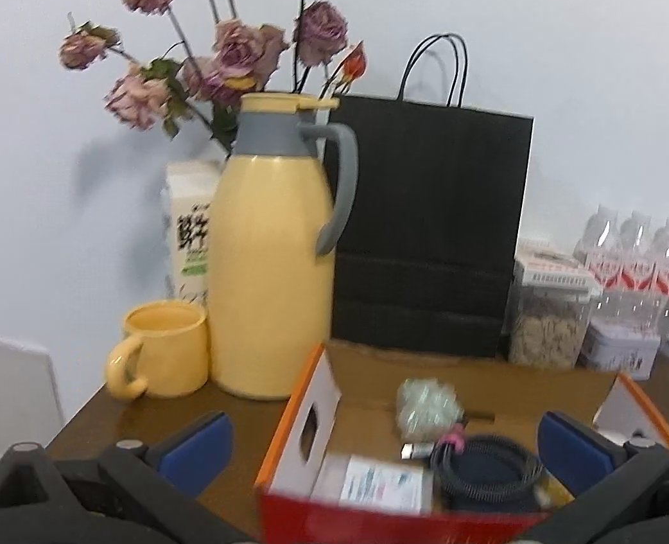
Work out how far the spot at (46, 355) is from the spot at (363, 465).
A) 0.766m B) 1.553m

A

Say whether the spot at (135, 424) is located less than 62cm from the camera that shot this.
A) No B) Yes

B

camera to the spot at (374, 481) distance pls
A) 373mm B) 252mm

A

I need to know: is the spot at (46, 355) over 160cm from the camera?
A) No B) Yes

A

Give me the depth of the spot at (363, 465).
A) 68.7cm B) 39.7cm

B

